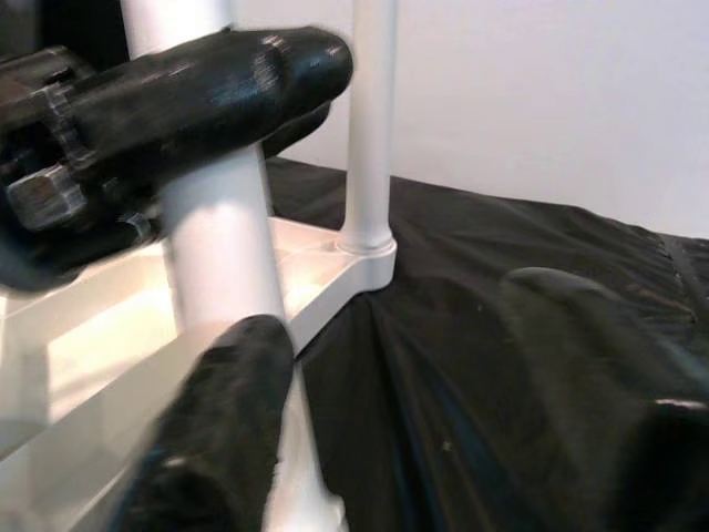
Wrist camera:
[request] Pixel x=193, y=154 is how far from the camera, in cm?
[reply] 9.0
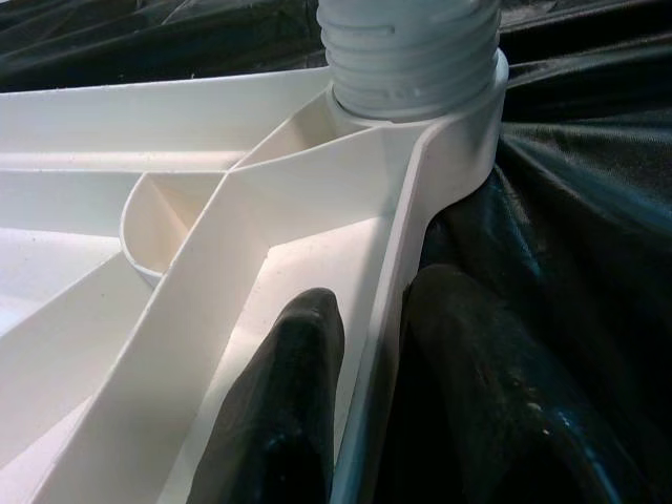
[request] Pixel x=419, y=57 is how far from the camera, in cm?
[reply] 11.8
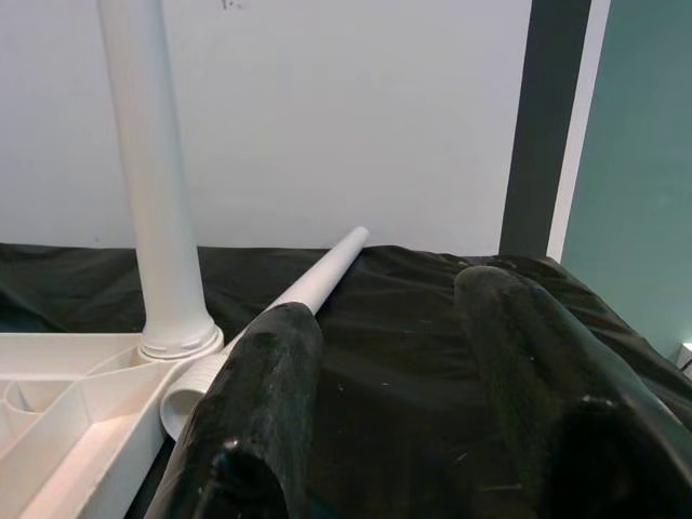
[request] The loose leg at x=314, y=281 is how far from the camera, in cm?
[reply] 36.4
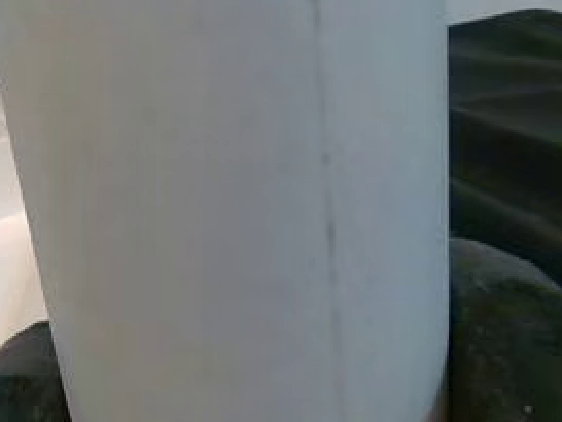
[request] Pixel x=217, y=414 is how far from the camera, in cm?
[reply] 6.0
